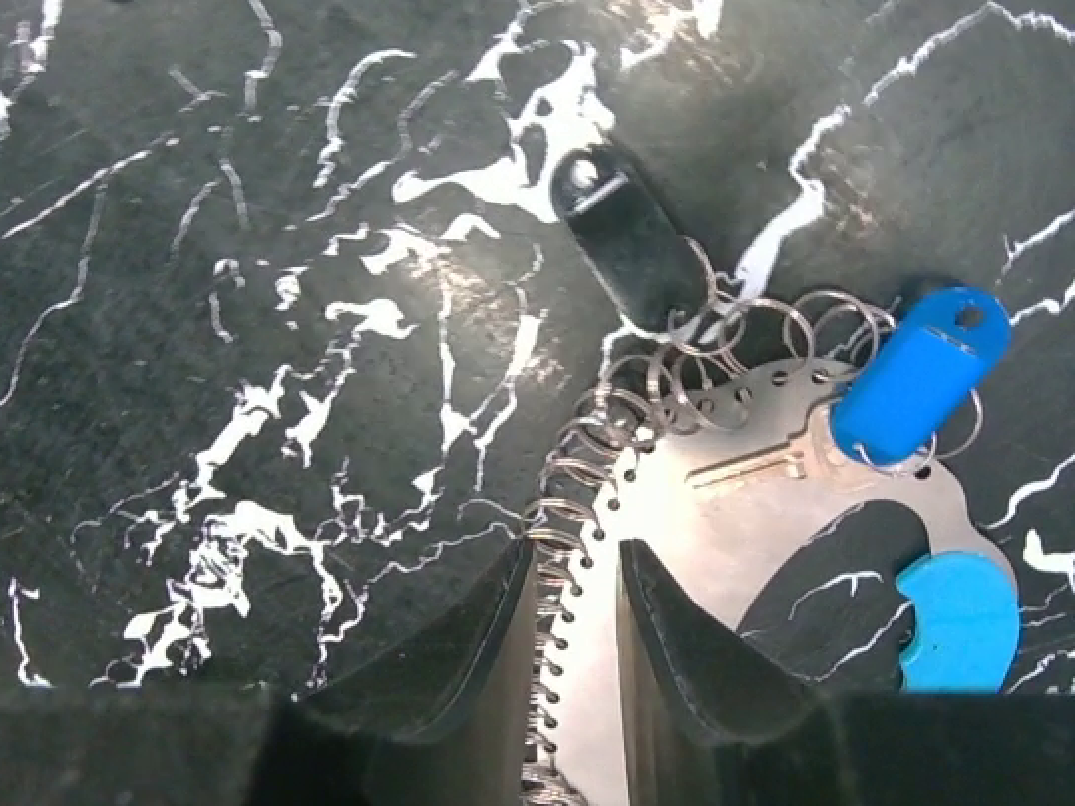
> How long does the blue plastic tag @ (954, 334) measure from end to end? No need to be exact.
roughly 5cm
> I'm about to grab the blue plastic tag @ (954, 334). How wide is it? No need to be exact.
roughly 2cm
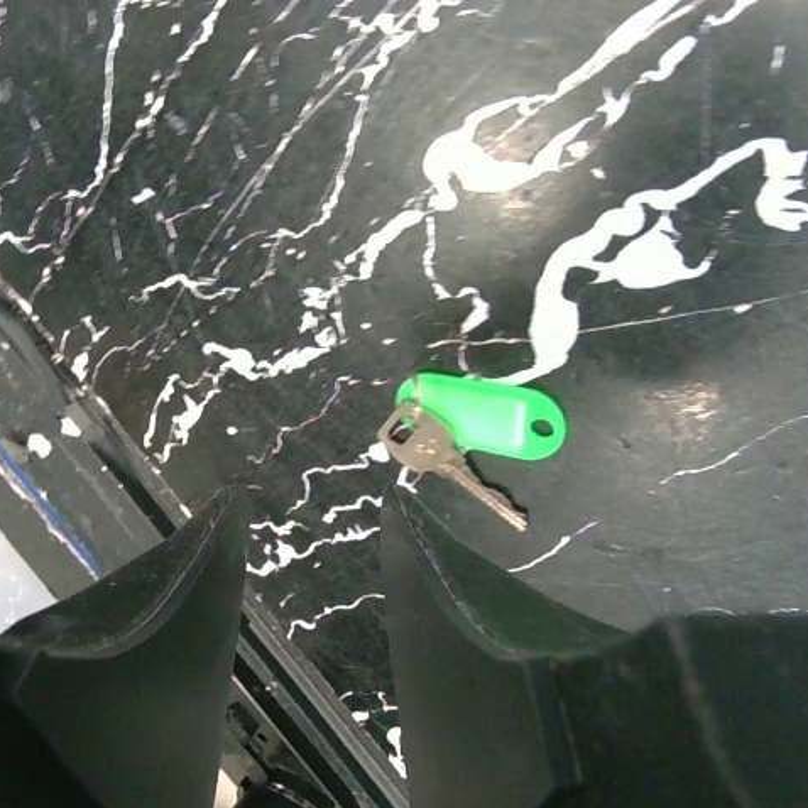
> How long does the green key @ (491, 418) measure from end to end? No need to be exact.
roughly 5cm
